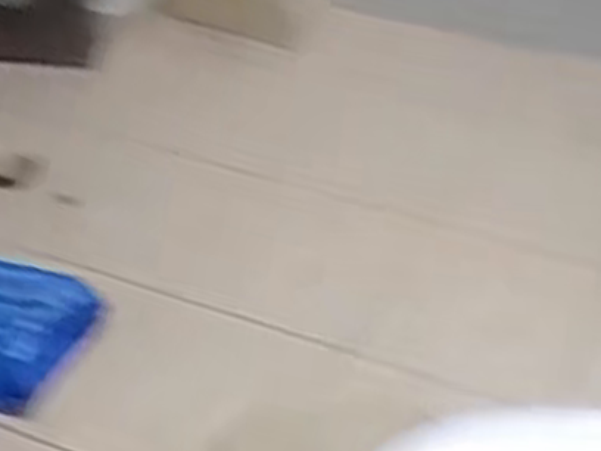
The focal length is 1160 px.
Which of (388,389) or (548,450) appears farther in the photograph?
(388,389)

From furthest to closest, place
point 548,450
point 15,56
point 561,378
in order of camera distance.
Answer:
point 15,56 > point 561,378 > point 548,450

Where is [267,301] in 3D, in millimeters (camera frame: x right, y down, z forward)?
(-51, 119, 1827)

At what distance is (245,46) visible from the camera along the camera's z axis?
2.402 meters

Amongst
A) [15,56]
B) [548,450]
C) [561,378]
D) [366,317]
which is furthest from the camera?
[15,56]

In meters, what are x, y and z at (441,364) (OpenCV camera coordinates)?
(0.202, 0.200, 1.667)

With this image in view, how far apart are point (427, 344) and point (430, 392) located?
0.098 m

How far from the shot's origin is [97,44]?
97.71 inches

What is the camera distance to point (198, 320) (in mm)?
1833

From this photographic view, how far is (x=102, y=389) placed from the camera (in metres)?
1.732

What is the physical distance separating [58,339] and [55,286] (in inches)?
4.40

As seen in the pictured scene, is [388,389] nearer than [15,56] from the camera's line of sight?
Yes

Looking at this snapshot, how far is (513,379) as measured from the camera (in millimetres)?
1606

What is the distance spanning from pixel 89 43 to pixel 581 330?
128.9cm

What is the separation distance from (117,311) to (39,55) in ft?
2.876

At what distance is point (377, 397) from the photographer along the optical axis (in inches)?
64.39

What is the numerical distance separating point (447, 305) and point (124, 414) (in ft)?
1.665

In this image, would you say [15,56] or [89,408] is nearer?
[89,408]

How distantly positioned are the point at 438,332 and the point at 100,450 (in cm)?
52.0

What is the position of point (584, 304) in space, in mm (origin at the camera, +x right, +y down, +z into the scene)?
(420, 117, 1708)

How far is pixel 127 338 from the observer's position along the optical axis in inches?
71.88

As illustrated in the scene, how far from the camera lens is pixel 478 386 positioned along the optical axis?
162.4cm

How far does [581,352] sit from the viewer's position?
168.1 cm
